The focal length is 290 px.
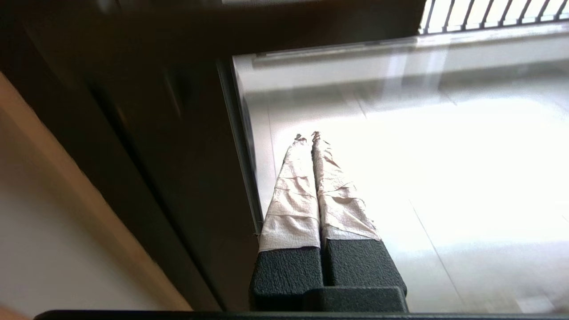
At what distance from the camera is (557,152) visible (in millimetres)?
1701

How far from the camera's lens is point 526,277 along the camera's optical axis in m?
1.218

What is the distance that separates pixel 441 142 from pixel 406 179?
1.355 feet

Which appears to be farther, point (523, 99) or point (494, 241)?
point (523, 99)

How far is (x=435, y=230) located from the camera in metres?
1.399

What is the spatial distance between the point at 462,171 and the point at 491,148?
301mm

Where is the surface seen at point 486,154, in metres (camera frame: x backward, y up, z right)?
(-1.719, 0.057, 1.217)

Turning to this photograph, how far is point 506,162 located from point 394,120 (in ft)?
2.229

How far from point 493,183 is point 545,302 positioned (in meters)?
0.620

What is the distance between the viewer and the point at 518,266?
125.2 cm

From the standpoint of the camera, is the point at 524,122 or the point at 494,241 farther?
the point at 524,122

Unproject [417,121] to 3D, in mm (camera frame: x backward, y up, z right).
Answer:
(-1935, 286, 892)

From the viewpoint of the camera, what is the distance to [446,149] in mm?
1759

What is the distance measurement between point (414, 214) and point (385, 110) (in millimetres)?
846

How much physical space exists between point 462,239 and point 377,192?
0.447 metres

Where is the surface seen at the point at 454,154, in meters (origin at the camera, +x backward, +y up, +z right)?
(-1.729, 0.055, 1.025)

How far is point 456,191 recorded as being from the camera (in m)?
1.545

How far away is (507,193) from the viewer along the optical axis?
151.9 cm

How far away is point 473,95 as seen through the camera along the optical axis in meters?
2.075

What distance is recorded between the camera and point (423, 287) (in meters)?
1.223
